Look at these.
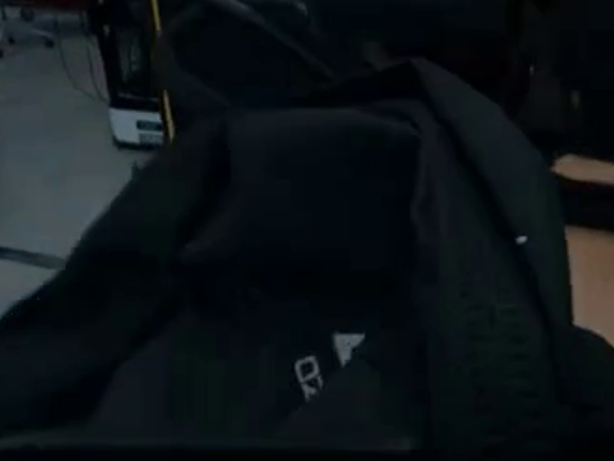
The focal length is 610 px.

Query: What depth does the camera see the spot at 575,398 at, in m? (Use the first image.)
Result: 0.06
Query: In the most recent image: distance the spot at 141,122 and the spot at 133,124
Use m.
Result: 0.07
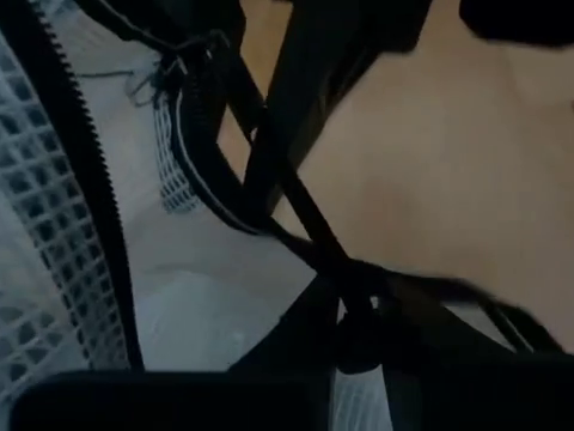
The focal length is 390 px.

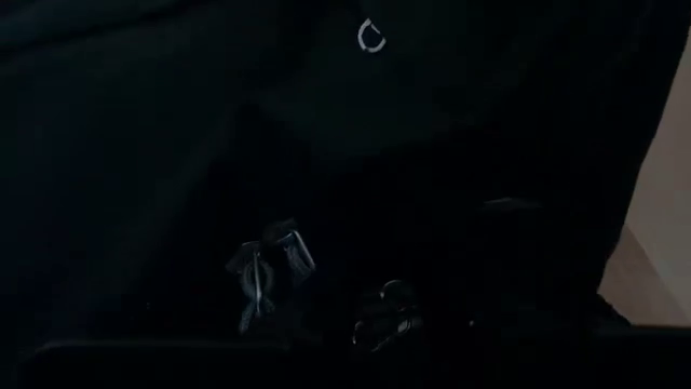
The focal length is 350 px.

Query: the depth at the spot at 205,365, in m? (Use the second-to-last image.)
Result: 0.17
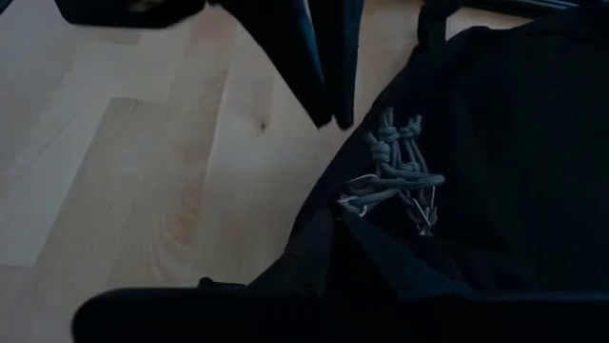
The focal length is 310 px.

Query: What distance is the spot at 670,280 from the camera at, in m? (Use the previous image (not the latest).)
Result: 0.13
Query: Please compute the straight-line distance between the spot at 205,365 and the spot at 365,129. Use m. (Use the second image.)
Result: 0.15
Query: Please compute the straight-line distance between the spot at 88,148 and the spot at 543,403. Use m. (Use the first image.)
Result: 3.57
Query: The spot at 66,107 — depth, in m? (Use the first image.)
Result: 3.96
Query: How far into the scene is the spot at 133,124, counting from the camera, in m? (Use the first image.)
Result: 3.34
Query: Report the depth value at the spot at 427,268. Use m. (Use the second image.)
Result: 0.17
